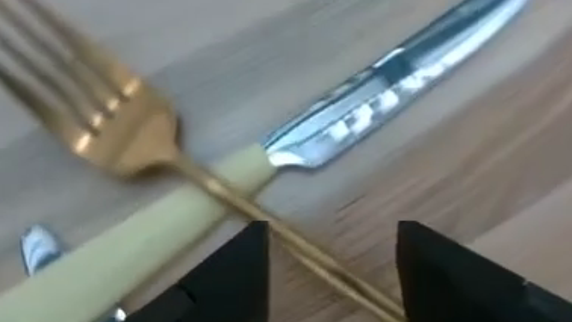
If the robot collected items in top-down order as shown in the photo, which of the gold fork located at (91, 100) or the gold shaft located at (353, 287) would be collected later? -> the gold shaft
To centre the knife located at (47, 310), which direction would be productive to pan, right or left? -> left
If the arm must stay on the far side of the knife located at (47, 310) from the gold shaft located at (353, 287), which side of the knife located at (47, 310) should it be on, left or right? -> left
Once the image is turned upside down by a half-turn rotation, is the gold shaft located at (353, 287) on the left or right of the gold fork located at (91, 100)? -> left
